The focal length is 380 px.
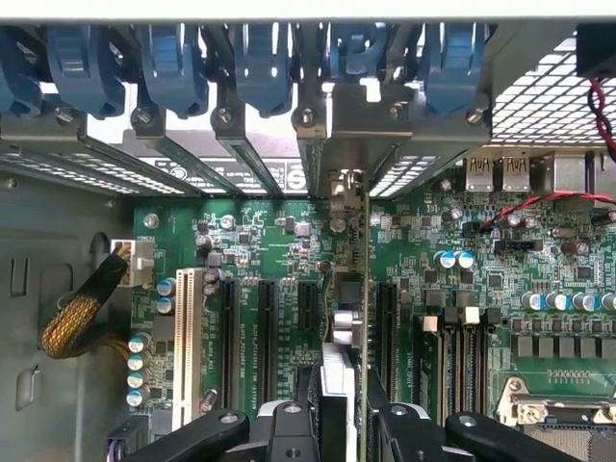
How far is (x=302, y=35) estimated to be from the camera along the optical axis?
0.083 meters

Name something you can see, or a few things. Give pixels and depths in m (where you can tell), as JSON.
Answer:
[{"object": "blue retention clips", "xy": [261, 62], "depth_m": 0.079}, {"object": "braided yellow-black cable", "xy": [76, 314]}, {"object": "gpu", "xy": [346, 289]}, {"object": "motherboard", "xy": [279, 278], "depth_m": 0.202}]

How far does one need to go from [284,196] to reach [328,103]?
0.365 feet

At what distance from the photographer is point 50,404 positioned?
155 millimetres

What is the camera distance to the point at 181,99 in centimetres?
8.4

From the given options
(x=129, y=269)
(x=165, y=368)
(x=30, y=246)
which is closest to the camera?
(x=30, y=246)

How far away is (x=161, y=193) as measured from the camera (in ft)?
0.634

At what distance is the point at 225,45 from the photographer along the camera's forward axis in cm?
8.5

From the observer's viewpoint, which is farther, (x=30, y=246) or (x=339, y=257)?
(x=339, y=257)

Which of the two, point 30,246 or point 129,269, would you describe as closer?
point 30,246

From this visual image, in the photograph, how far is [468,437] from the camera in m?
0.086

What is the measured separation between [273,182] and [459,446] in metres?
0.118

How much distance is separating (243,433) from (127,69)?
0.092 m

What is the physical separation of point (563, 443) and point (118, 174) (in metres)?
0.245

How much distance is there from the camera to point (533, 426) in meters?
0.192

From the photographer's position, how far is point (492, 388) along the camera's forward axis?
19.6cm

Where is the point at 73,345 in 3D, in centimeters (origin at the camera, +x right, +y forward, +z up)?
(-8.8, 14.1, -4.1)

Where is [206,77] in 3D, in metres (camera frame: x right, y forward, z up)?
(-0.024, 0.088, 0.037)
